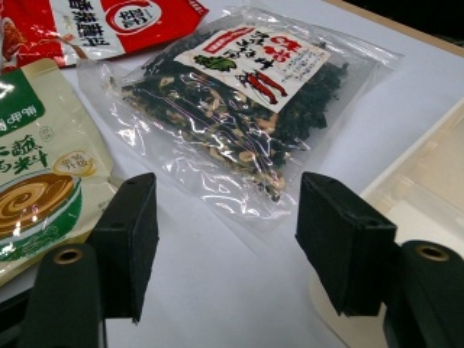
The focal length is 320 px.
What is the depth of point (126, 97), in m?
0.247
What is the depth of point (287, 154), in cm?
21.8
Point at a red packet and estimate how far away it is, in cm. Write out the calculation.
Pixel: (64, 31)
Edge pixels: (2, 36), (184, 36)
Size in pixels = 184 - 2 = 182 px
Physical size ≈ 17.6 cm
Depth = focal length · physical size / size in pixels = 320 · 17.6 / 182 = 30.9 cm
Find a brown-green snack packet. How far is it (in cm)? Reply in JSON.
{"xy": [3, 160], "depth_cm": 21.6}
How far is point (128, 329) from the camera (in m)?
0.161
